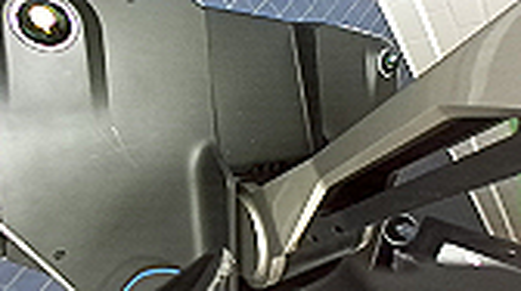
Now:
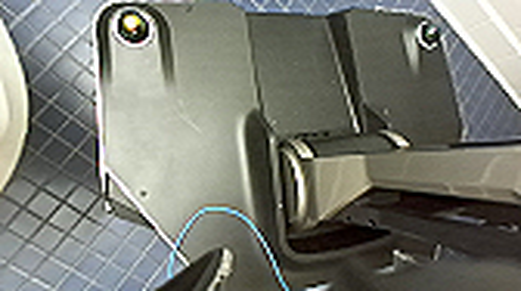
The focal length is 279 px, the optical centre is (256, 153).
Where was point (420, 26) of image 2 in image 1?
[382, 52]
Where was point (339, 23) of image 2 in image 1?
[307, 39]
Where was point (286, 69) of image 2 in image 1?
[246, 86]
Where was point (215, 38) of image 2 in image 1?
[165, 46]
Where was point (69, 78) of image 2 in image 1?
out of view
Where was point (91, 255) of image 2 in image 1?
out of view
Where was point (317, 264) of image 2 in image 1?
out of view
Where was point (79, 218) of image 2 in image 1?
out of view
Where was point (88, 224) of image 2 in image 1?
out of view
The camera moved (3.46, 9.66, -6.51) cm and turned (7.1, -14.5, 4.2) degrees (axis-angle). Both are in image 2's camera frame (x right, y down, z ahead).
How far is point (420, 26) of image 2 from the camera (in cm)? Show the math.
Same point in image 1: (382, 52)
Lens distortion: small
Corrected for the turn = (382, 52) rotated by (-7.1, 14.5, -4.2) degrees = (464, 64)
Shift in x = 464 - 420 = 44 px
Pixels from centre = 464 - 256 = 208 px
Depth = (focal length * move right - pixels from centre * move ahead) / shift = (279 * 3.46 - 208 * (-6.51)) / 44 = (965.34 - (-1354.08)) / 44 = 2319.42 / 44 = 52.7 cm
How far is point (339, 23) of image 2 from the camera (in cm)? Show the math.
Same point in image 1: (307, 39)
Lens distortion: small
Corrected for the turn = (307, 39) rotated by (-7.1, 14.5, -4.2) degrees = (373, 65)
Shift in y = 65 - 23 = 42 px
Pixels from centre = 65 - 153 = -88 px
Depth = (focal length * move down - pixels from centre * move ahead) / shift = (279 * 9.66 - (-88) * (-6.51)) / 42 = (2695.14 - 572.88) / 42 = 2122.26 / 42 = 50.5 cm
